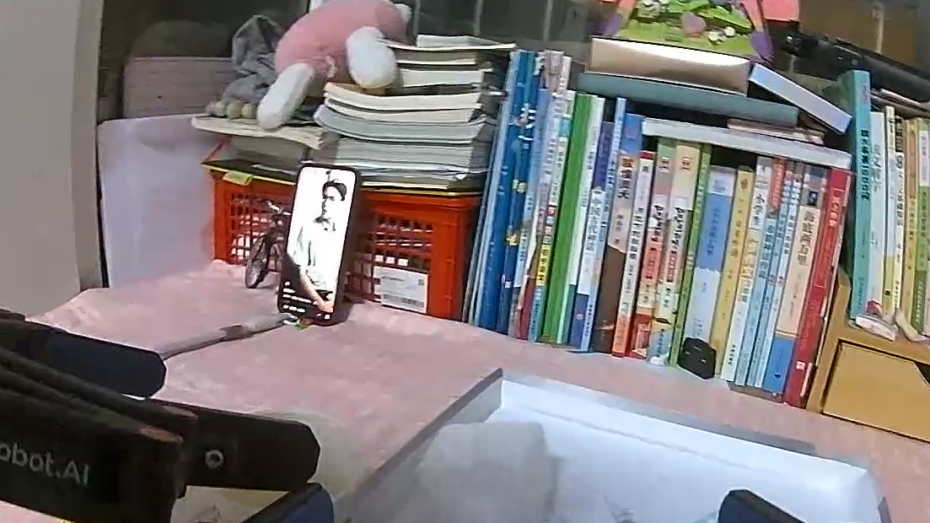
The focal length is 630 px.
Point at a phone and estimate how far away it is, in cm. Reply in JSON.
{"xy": [311, 291], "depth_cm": 62.2}
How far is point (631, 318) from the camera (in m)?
0.636
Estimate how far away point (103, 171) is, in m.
0.579
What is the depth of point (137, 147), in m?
0.612
